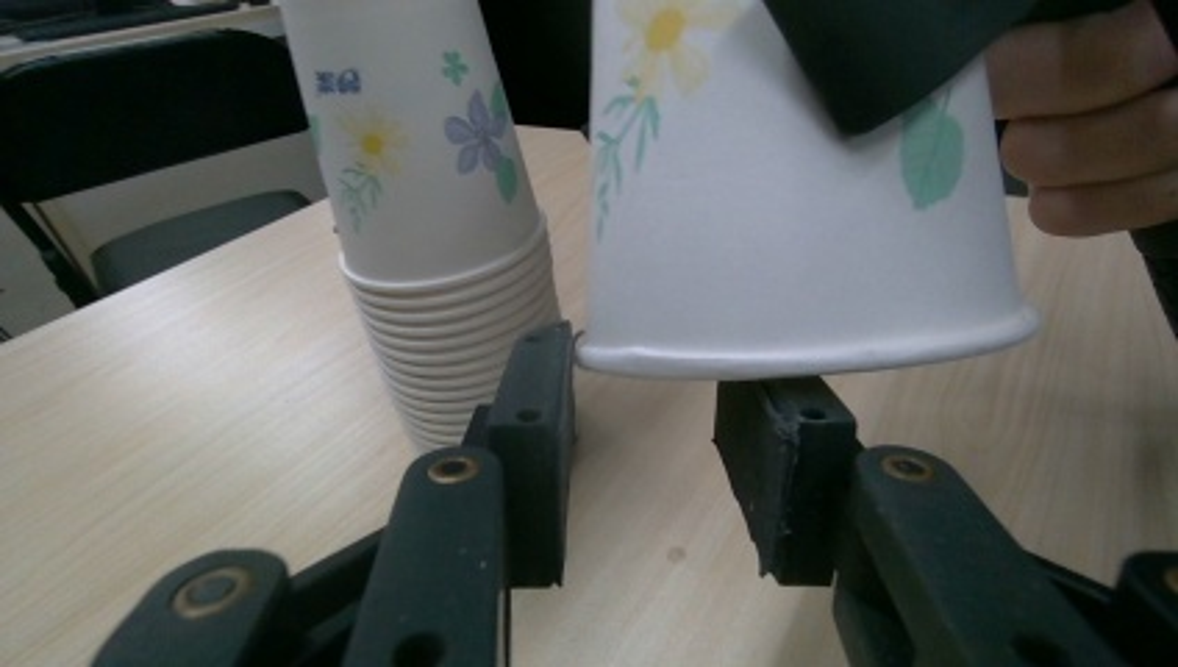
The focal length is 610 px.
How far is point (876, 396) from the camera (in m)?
0.269
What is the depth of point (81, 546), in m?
0.247
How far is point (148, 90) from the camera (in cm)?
82.6
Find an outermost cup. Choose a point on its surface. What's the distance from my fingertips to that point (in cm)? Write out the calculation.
Where the fingertips would meet: at (640, 374), depth ≈ 11.4 cm
Outermost cup: at (804, 245), depth ≈ 8.0 cm
Forward = object depth - fingertip depth = 8.0 - 11.4 = -3.4 cm
Right of the fingertips ≈ 1.9 cm
Down from the fingertips ≈ -1.9 cm
Straight-line distance = √(forward² + right² + down²) = √((-3.4)² + 1.9² + (-1.9)²) = 4.3 cm
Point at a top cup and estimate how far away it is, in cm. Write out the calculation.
Pixel: (434, 209)
Opposite edges: (319, 151), (504, 102)
Apparent span = √((504 - 319)² + (151 - 102)²) = 191 px
Real span ≈ 5.6 cm
Depth = focal length · real span / apparent span = 610 · 5.6 / 191 = 17.9 cm
